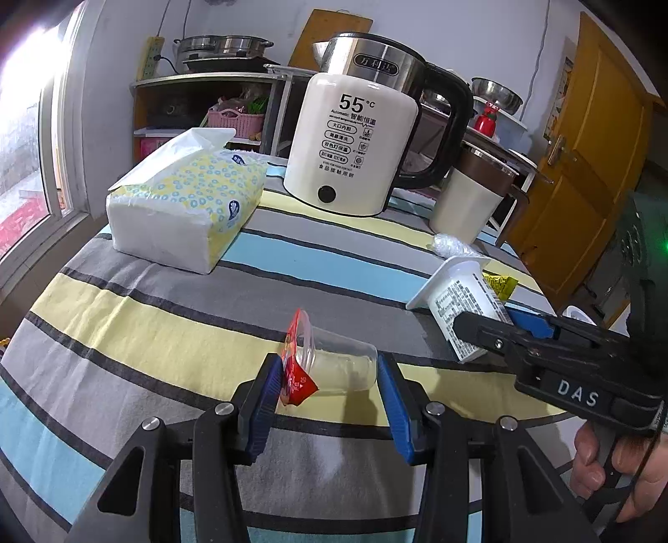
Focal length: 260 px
From where this photo was taken, how far away is the point at [315, 465] in mm? Answer: 101 mm.
How far is it from the point at [175, 325] over to the point at [315, 465] in mm? Answer: 110 mm.
From where this photo was taken, how far away is the point at [145, 189] in mm? Answer: 131 mm.
distance from camera to the point at [193, 351] in mm? Answer: 125 mm.
How far is it from the point at [498, 314] over to the point at [193, 351] in mm? Answer: 191 mm.
Please identify which of the point at [220, 137] and the point at [498, 314] is nearest the camera. Answer: The point at [498, 314].
Guess how far the point at [175, 325] is from the lens. [mm] Answer: 133 mm.
